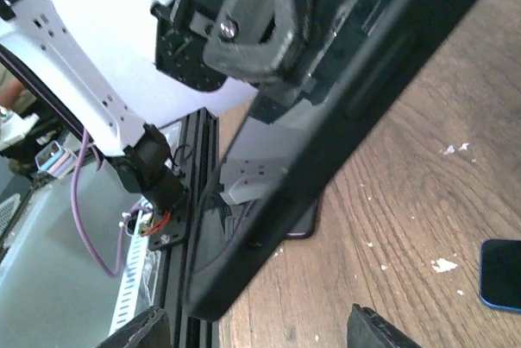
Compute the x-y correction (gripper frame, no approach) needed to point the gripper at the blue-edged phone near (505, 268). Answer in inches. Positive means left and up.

-8.8, -4.2

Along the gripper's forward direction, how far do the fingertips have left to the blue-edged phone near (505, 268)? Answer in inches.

7.1

